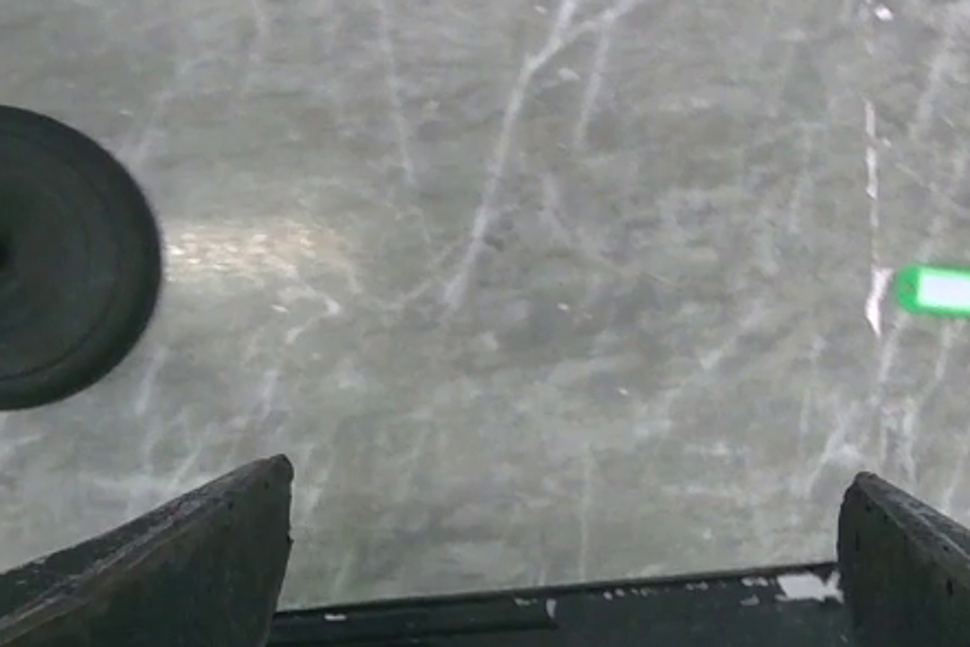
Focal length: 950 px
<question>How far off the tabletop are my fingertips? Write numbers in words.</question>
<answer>two hundred forty-seven millimetres</answer>
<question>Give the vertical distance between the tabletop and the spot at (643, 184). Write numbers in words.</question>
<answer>zero millimetres</answer>
